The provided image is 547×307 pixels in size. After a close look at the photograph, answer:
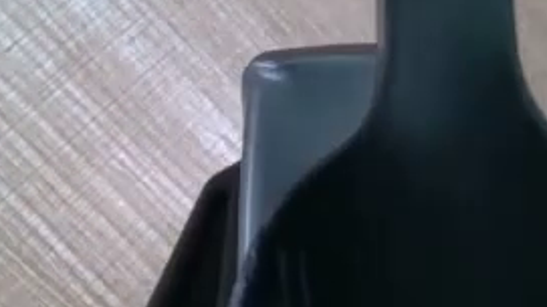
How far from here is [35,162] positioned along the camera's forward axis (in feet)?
0.663

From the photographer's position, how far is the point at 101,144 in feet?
0.684

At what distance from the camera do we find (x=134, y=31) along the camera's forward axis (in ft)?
0.721

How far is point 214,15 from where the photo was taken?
0.228 m

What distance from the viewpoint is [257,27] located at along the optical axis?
231 mm

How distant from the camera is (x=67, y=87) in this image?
0.689 ft

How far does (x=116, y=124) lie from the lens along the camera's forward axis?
0.692 ft

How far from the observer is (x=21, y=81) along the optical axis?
20.7 centimetres

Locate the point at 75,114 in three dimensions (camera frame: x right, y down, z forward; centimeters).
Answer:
(-6.1, -1.2, 20.9)

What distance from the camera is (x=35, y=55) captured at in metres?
0.210

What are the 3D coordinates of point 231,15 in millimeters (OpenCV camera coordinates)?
(-14, -46, 230)
